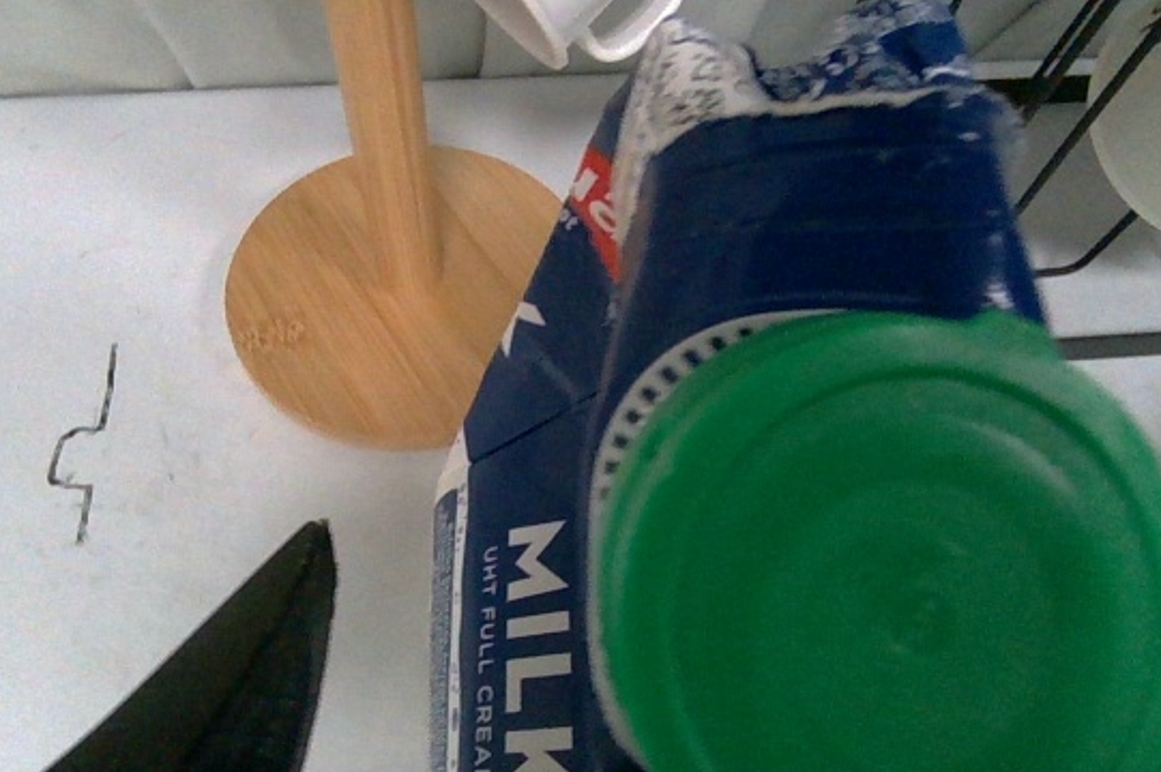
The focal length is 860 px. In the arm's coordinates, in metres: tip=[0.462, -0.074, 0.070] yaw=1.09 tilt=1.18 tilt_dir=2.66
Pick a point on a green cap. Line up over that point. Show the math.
Green cap: pixel (889, 573)
Where the gripper would land: (566, 530)
Offset right in the picture ≈ 0.013 m
Offset up in the picture ≈ -0.026 m
Picture right, in the arm's axes = (cos(yaw), sin(yaw)) = (cos(1.09), sin(1.09)) = (0.462, 0.887)
Picture up, in the arm's axes = (-sin(yaw), cos(yaw)) = (-0.887, 0.462)
Move = offset right × picture right + offset up × picture up = 0.013 × (0.462, 0.887) + (-0.026) × (-0.887, 0.462) = (0.029, 0.000) m
Target = tip + move = (0.462, -0.074) + (0.029, 0.000) = (0.491, -0.074) m
Length of the move = √(0.029² + 0.000²) = 0.029 m
Lined up before the move (within 0.02 m)? 0.029 ≥ 0.02, so no
